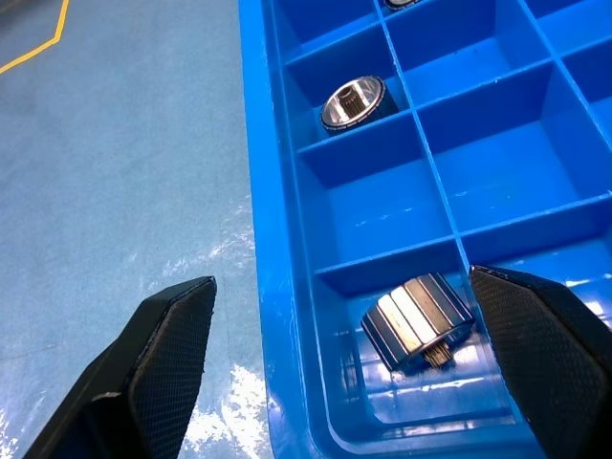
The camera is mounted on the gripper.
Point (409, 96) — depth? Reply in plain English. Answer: Around 15.7cm.
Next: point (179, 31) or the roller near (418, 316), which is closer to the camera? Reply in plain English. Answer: It's the roller near (418, 316).
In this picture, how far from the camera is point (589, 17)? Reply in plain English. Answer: Around 16.7cm.
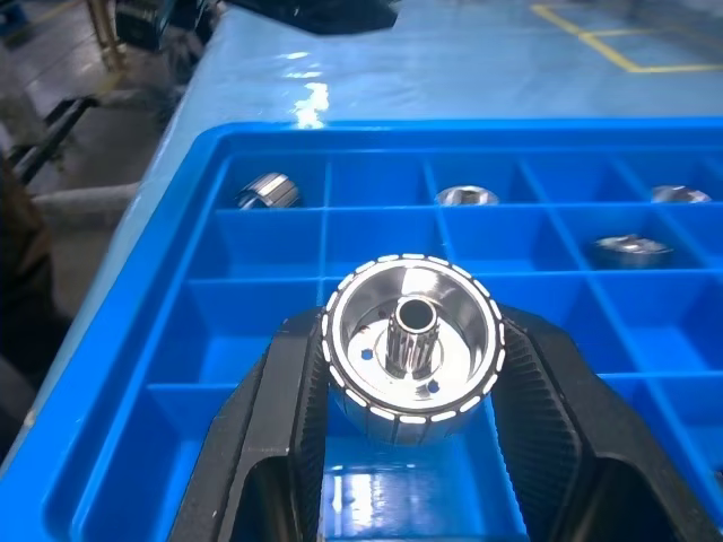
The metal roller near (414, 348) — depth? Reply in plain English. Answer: Around 8.0cm.
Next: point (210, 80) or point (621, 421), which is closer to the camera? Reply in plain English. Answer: It's point (621, 421).
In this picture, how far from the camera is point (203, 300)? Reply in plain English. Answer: Around 17.6cm.
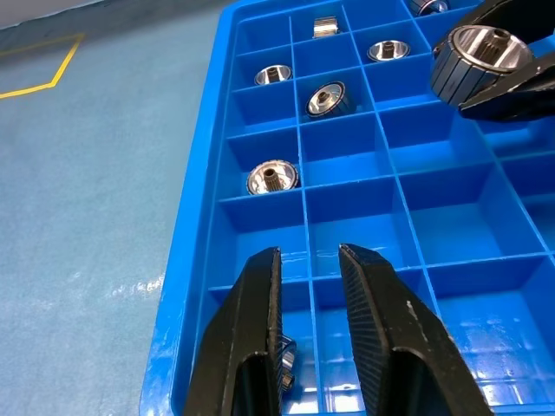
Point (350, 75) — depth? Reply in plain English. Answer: Around 24.9cm.
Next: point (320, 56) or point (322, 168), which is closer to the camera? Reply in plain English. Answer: It's point (322, 168).
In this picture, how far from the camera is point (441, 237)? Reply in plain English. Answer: Around 19.0cm.
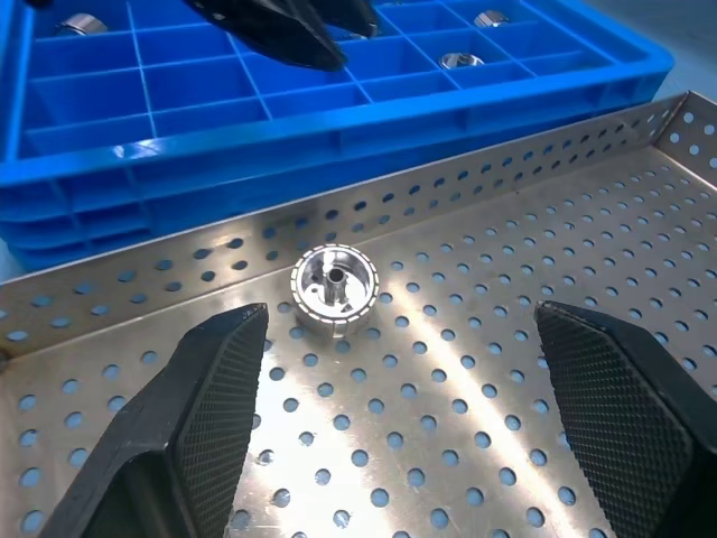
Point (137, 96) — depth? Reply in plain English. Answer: Around 25.8cm.
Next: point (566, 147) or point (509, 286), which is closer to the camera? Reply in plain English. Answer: It's point (509, 286).
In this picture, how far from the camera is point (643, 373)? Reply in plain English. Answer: Around 6.8cm.
